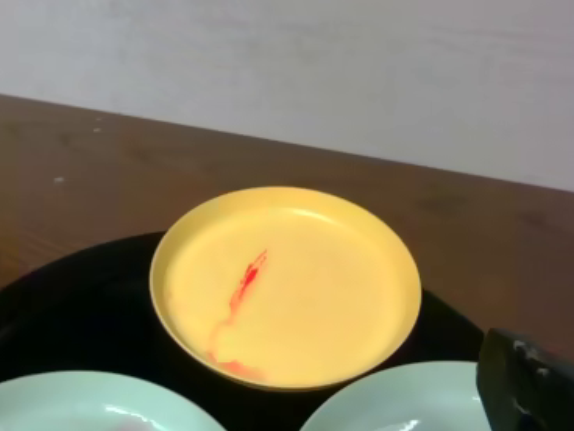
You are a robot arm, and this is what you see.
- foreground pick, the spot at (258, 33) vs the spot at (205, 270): The spot at (205, 270)
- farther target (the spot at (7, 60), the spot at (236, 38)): The spot at (7, 60)
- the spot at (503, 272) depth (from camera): 17.8 inches
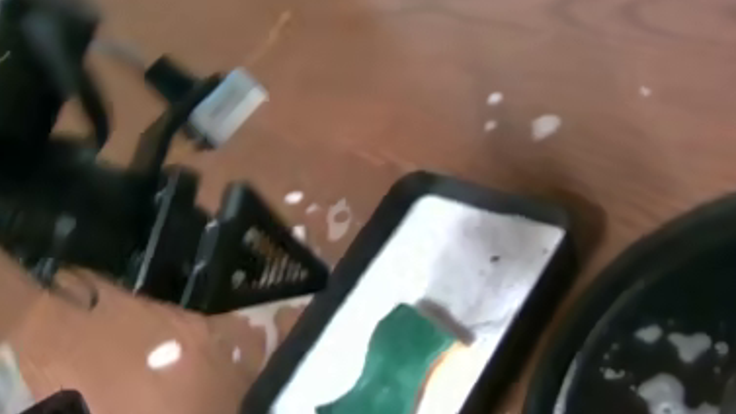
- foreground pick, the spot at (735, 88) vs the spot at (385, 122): The spot at (735, 88)
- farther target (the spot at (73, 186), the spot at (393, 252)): The spot at (393, 252)
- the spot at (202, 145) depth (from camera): 13.7 inches
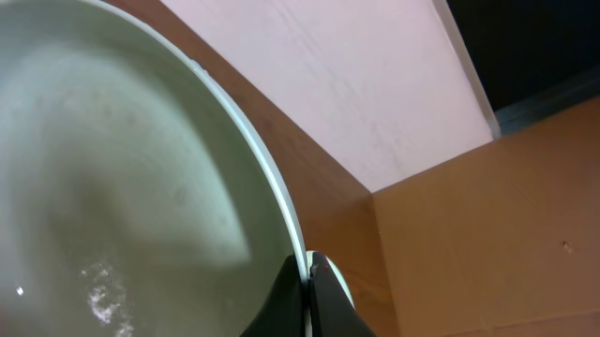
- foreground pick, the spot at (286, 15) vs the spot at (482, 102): The spot at (286, 15)
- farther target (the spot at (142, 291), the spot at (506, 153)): The spot at (506, 153)
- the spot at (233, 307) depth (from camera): 4.7 inches
